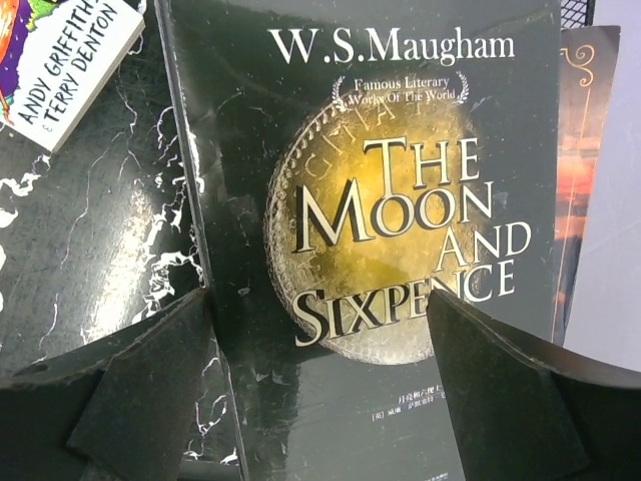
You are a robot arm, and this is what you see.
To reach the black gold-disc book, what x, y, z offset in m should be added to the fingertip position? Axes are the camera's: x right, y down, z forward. (0.017, -0.055, -0.012)
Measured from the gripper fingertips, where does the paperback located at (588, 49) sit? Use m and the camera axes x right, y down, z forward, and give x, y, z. (0.116, -0.104, 0.018)
